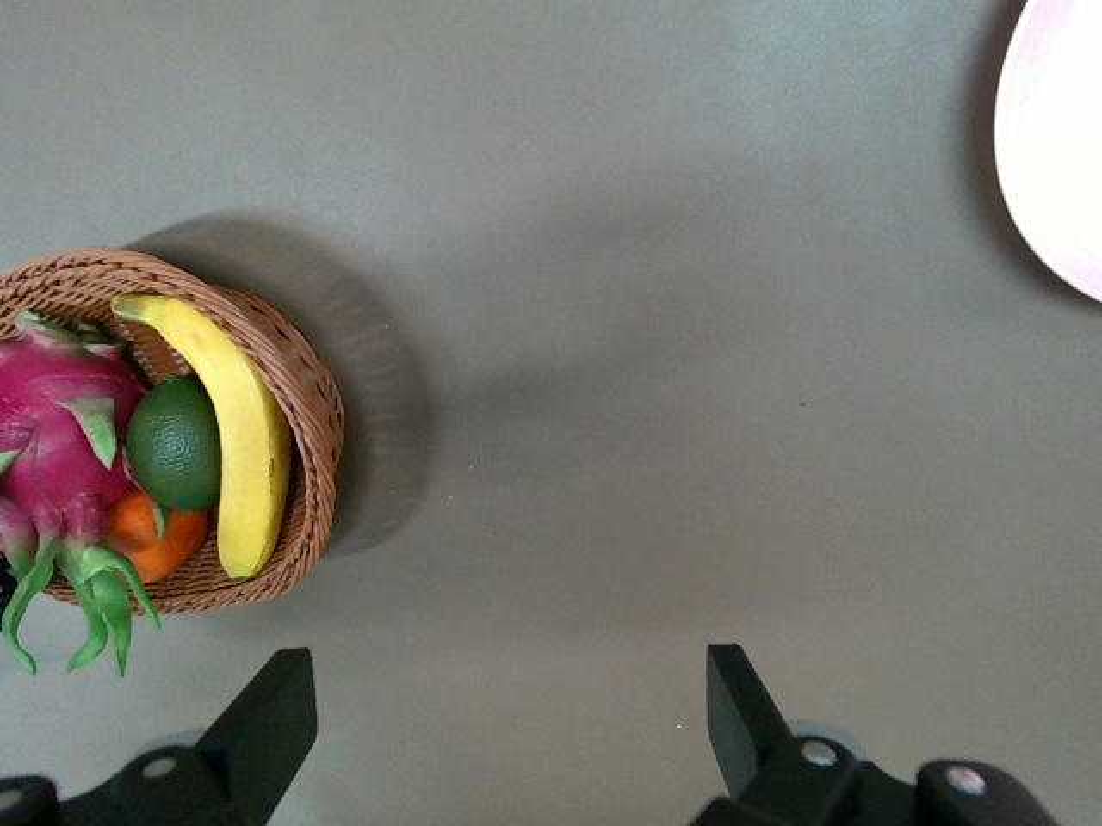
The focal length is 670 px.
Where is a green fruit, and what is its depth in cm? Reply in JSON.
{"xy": [174, 448], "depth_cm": 40.2}
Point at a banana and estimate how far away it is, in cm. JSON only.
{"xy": [253, 431], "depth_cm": 40.1}
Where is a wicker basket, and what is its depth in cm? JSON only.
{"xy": [74, 283], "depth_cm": 38.9}
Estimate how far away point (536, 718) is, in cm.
52.2
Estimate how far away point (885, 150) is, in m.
0.308
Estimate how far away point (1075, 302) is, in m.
0.313
